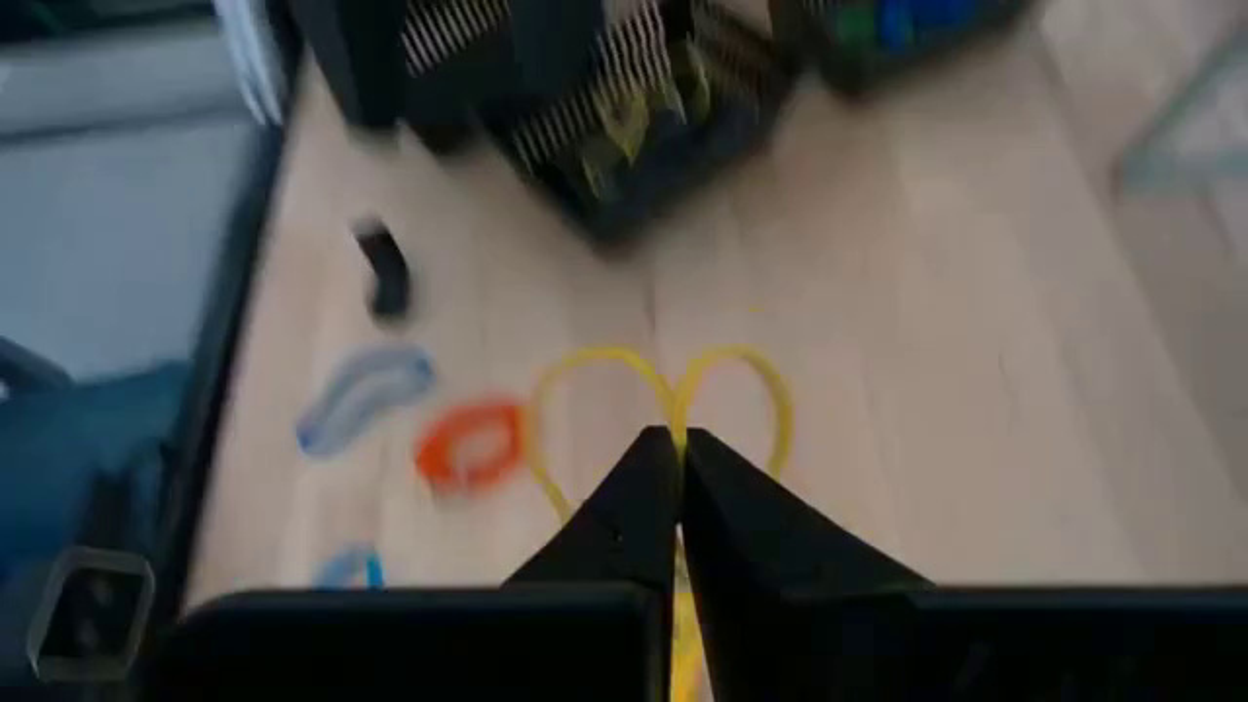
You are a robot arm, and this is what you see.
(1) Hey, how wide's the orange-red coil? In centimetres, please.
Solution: 5.1 centimeters
